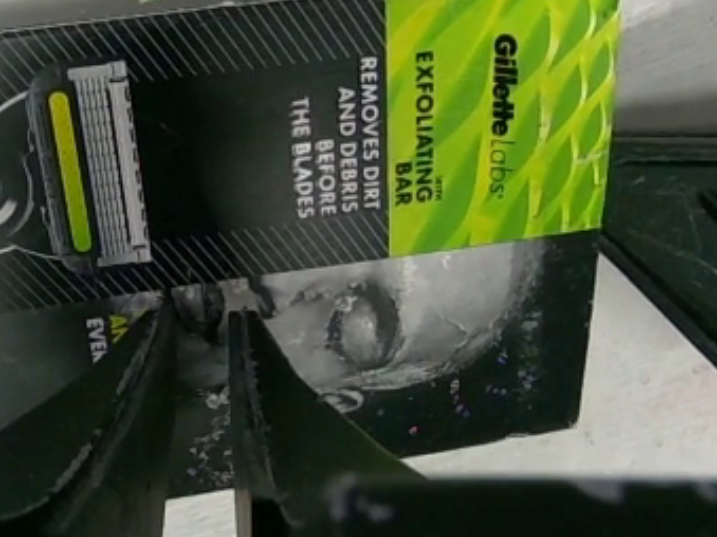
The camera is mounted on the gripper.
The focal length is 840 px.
Question: What is the direct line distance between point (163, 184) and point (172, 49)? Give it in cm. Leave out the unit.
Answer: 2.3

Question: What is the direct line distance between point (182, 504) and point (601, 339)? Give it in cm. Leave out the unit.
Answer: 12.9

Question: What is the direct line distance between point (206, 199) and point (81, 106)? Give it in cm. Leave out the unit.
Answer: 2.6

Question: What's the depth of point (601, 339) in this frame? Give it in cm. Leave out the unit.
Answer: 25.3

Question: Would point (182, 504) be more than 40 centimetres from the camera in this shot?
Answer: nope

Question: For point (345, 354) and point (163, 184), which is farther from the camera?
Answer: point (345, 354)

Question: What's the camera's distance to point (81, 106)? Give it in cm. Leave out the unit.
Answer: 12.7

Question: Quick one: depth of point (206, 199)? Give it in cm. Leave out the unit.
Answer: 14.0

